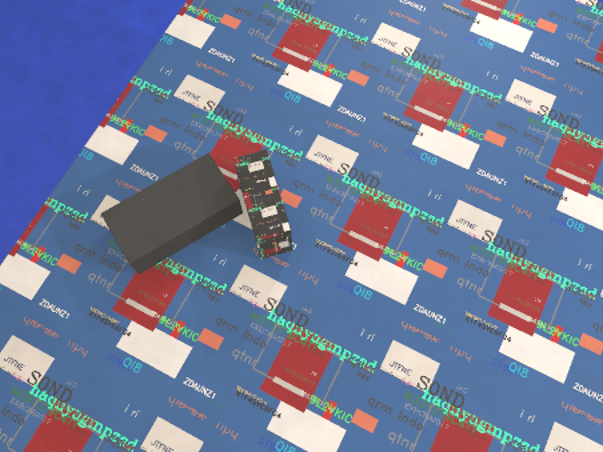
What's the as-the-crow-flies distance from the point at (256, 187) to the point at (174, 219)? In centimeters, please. 9.5
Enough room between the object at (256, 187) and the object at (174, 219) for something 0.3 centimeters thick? Yes
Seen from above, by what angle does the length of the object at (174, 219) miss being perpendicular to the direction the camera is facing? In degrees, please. 33
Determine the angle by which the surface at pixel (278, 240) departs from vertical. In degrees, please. 1
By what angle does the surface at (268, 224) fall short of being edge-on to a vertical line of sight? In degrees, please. 90
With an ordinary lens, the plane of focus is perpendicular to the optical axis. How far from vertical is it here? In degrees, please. 71
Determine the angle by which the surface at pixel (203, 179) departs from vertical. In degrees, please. 90
